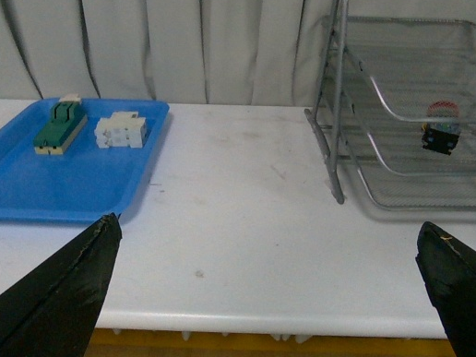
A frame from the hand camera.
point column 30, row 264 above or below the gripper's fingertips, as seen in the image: below
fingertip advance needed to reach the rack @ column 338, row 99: 38.5 cm
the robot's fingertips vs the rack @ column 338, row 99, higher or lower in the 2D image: lower
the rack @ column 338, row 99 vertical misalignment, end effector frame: down by 13.2 cm
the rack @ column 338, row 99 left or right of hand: right
